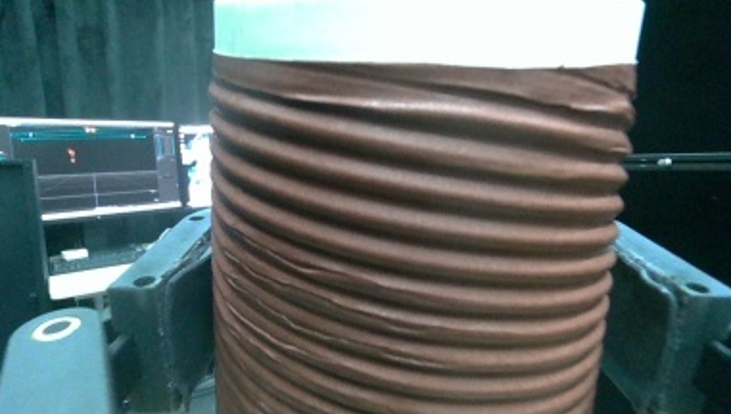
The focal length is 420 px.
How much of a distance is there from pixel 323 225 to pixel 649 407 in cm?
6.6

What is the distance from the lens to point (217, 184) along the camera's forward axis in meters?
0.065

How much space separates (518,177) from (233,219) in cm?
4.0

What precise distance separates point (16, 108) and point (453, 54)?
2.030 metres

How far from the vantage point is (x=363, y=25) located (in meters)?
0.048

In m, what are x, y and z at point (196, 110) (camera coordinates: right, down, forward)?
(-0.777, -0.446, 1.878)

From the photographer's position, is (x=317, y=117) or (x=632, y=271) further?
(x=632, y=271)

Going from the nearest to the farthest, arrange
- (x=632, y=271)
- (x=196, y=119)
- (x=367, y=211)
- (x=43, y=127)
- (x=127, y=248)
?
(x=367, y=211) → (x=632, y=271) → (x=43, y=127) → (x=127, y=248) → (x=196, y=119)

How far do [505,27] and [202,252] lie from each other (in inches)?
2.50

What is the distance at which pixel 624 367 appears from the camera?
0.255 feet

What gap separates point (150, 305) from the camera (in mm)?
66

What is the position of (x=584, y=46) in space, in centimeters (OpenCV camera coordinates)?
(2.6, -1.9, 5.1)

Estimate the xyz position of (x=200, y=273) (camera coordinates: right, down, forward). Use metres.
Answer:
(-0.031, 0.012, 0.076)

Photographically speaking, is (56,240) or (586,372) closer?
(586,372)

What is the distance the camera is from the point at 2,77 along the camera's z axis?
1.505 m

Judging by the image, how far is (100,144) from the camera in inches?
58.99

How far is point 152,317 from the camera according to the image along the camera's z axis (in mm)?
66

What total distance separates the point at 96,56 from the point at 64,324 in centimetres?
204.0

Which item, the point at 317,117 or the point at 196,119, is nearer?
the point at 317,117

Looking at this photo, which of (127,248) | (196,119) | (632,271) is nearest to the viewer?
(632,271)

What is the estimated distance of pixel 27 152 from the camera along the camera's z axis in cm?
136.4

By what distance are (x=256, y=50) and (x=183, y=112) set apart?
6.612 feet

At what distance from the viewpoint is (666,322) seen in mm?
69
